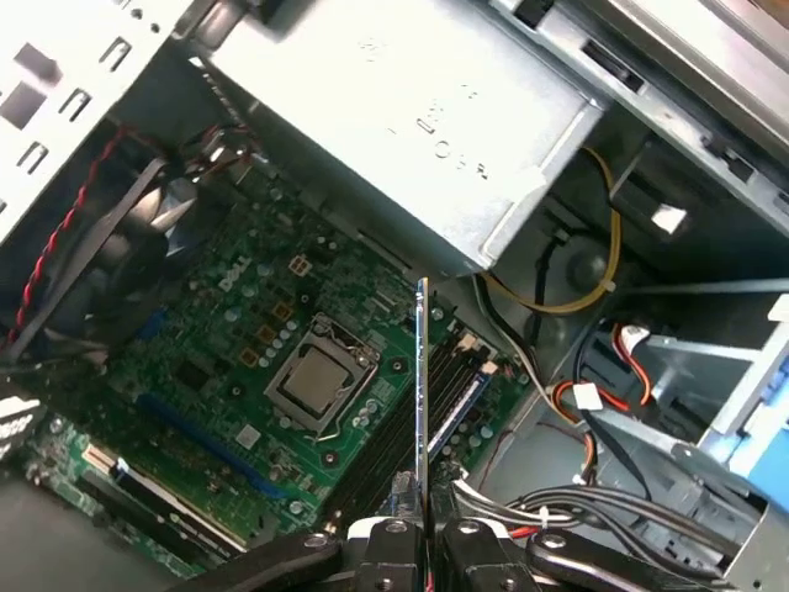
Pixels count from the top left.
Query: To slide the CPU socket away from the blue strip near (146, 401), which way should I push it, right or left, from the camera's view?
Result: right
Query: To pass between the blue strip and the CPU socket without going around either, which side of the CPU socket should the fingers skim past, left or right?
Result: left
